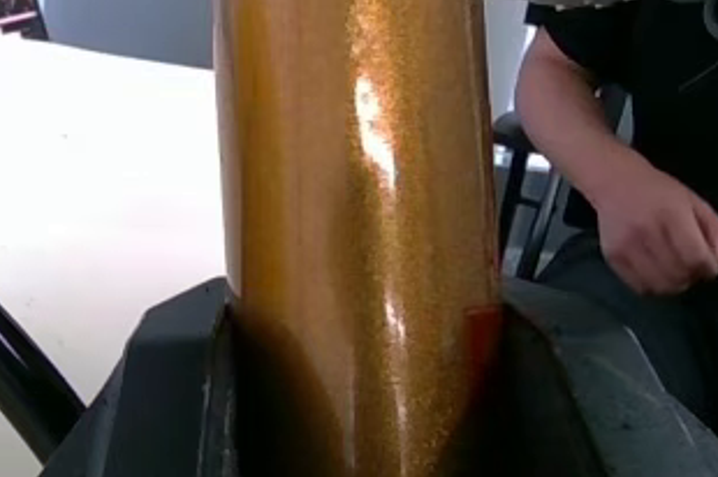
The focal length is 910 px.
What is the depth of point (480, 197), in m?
0.083
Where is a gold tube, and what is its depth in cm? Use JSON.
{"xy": [355, 156], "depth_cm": 8.0}
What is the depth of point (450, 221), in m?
0.081
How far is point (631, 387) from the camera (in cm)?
6.8
